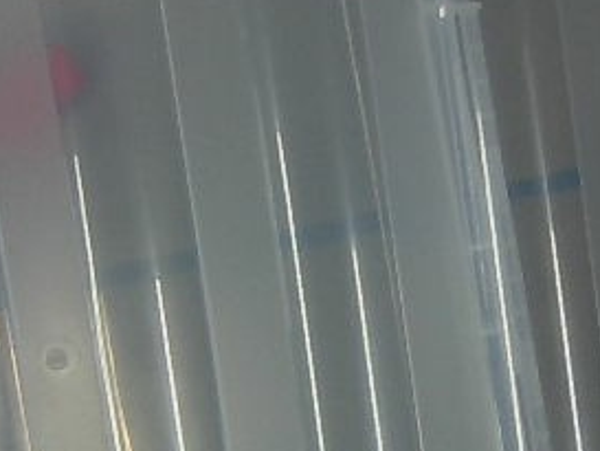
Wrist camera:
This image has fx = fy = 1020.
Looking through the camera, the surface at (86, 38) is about 47.8 cm away.
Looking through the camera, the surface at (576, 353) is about 49.4 cm away.
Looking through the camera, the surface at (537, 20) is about 48.3 cm away.
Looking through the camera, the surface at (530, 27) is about 48.4 cm away.
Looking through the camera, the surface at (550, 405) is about 49.9 cm away.
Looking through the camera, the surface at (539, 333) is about 49.6 cm away.
